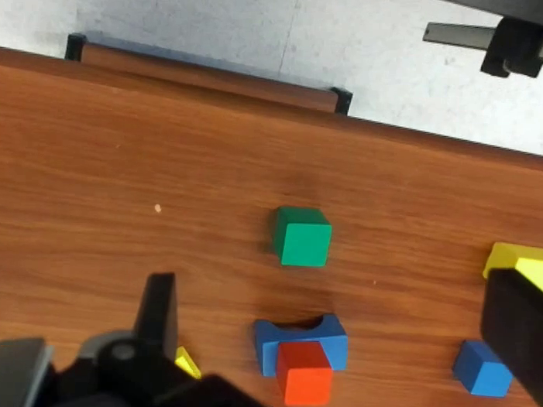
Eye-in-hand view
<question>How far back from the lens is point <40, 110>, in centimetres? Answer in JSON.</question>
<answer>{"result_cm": 34.5}</answer>
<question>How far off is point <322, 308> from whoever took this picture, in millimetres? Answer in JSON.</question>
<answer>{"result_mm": 429}</answer>
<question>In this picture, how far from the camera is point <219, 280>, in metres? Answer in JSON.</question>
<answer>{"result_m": 0.406}</answer>
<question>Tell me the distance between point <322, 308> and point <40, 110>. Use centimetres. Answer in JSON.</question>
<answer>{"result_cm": 24.2}</answer>
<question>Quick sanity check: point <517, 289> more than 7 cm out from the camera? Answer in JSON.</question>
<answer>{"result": true}</answer>
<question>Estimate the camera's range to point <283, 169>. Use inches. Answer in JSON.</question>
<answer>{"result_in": 15.2}</answer>
